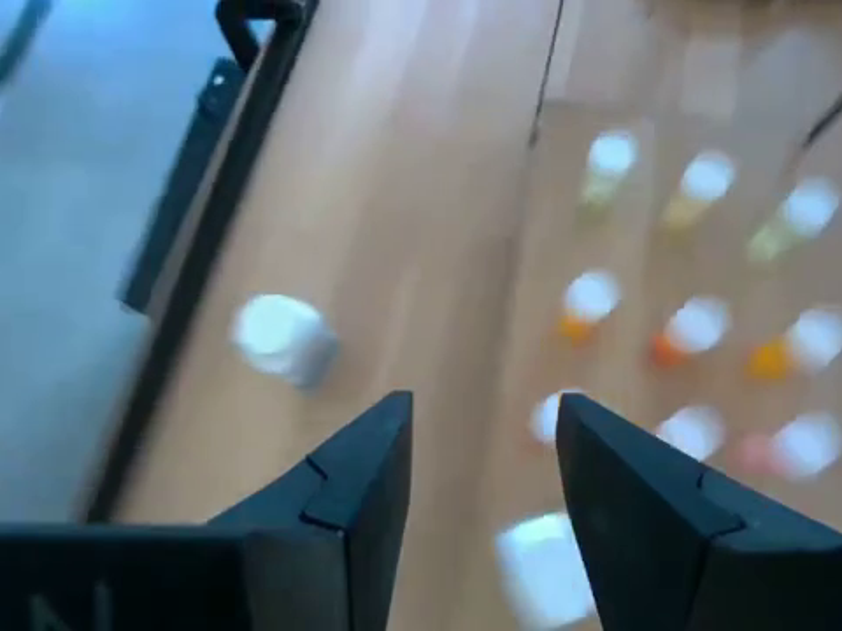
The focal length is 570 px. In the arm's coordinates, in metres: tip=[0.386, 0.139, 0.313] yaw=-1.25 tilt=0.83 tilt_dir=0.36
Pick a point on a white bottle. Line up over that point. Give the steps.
White bottle: pixel (285, 339)
Spot straight below the gripper: (472, 553)
Gap right in the picture ≈ -0.113 m
Gap up in the picture ≈ 0.118 m
Picture right, in the arm's axes = (cos(yaw), sin(yaw)) = (cos(-1.25), sin(-1.25)) = (0.315, -0.949)
Picture up, in the arm's axes = (-sin(yaw), cos(yaw)) = (0.949, 0.315)
Move = gap right · picture right + gap up · picture up = -0.113 · (0.315, -0.949) + 0.118 · (0.949, 0.315) = (0.076, 0.144) m
Goal = tip + move = (0.386, 0.139) + (0.076, 0.144) = (0.462, 0.283) m
Distance to move = √(0.076² + 0.144²) = 0.163 m
Lined up to begin with (within 0.02 m)? 0.163 ≥ 0.02, so no
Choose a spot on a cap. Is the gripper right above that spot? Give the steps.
Cap: pixel (709, 172)
Spot straight below the gripper: (472, 553)
Gap right in the picture ≈ 0.164 m
Gap up in the picture ≈ 0.230 m
Picture right, in the arm's axes = (cos(yaw), sin(yaw)) = (cos(-1.25), sin(-1.25)) = (0.315, -0.949)
Picture up, in the arm's axes = (-sin(yaw), cos(yaw)) = (0.949, 0.315)
Move = gap right · picture right + gap up · picture up = 0.164 · (0.315, -0.949) + 0.230 · (0.949, 0.315) = (0.270, -0.083) m
Goal = tip + move = (0.386, 0.139) + (0.270, -0.083) = (0.656, 0.056) m
Distance to move = √(0.270² + (-0.083)²) = 0.282 m
Lined up (within 0.02 m)? 0.282 ≥ 0.02, so no
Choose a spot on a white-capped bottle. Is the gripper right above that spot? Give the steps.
White-capped bottle: pixel (807, 209)
Spot straight below the gripper: (472, 553)
Gap right in the picture ≈ 0.205 m
Gap up in the picture ≈ 0.184 m
Picture right, in the arm's axes = (cos(yaw), sin(yaw)) = (cos(-1.25), sin(-1.25)) = (0.315, -0.949)
Picture up, in the arm's axes = (-sin(yaw), cos(yaw)) = (0.949, 0.315)
Move = gap right · picture right + gap up · picture up = 0.205 · (0.315, -0.949) + 0.184 · (0.949, 0.315) = (0.239, -0.137) m
Goal = tip + move = (0.386, 0.139) + (0.239, -0.137) = (0.625, 0.002) m
Distance to move = √(0.239² + (-0.137)²) = 0.275 m
Lined up (within 0.02 m)? 0.275 ≥ 0.02, so no
